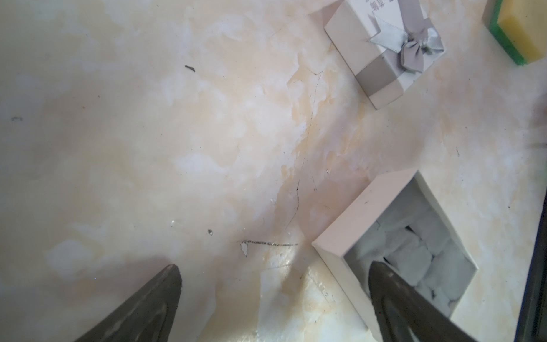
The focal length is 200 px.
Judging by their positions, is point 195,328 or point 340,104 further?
point 340,104

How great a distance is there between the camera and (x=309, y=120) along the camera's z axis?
5.48 inches

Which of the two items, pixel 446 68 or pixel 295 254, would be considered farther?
pixel 446 68

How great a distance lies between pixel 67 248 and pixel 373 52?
20.5 centimetres

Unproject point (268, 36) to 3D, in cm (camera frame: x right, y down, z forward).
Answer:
(-0.4, -8.9, 13.7)

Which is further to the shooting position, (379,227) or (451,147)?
(451,147)

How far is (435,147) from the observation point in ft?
0.59

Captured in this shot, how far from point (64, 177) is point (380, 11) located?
0.705 feet

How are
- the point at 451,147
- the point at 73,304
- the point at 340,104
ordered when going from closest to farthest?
the point at 73,304, the point at 340,104, the point at 451,147

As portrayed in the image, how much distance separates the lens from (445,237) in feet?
0.40

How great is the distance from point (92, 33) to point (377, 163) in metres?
0.20

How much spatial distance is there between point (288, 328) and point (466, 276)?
0.361 feet

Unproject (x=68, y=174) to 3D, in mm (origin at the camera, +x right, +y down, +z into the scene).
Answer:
(-95, 1, 92)

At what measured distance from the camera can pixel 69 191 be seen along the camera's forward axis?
3.59 inches

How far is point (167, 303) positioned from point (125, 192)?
53 mm

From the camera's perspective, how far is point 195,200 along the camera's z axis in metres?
0.11

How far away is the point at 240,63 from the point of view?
0.13m

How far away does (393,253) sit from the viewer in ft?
0.37

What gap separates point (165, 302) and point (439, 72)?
28.3cm

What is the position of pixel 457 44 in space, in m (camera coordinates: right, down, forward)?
(0.205, -0.132, 0.216)

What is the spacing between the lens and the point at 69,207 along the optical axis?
9.1 centimetres

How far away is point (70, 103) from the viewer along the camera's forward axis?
0.311ft

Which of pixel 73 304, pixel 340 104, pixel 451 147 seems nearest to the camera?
pixel 73 304
